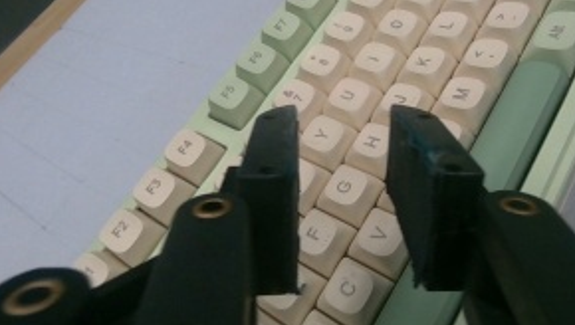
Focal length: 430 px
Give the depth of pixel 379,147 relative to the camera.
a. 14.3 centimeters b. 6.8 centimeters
a
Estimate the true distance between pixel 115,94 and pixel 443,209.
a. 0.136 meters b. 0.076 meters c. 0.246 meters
c
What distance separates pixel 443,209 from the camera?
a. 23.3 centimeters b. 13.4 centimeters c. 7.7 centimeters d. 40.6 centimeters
c
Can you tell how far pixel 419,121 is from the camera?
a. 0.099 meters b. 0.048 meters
a
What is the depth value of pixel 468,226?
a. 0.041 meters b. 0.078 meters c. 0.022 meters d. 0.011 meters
b
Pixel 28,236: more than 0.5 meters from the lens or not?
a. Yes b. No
b
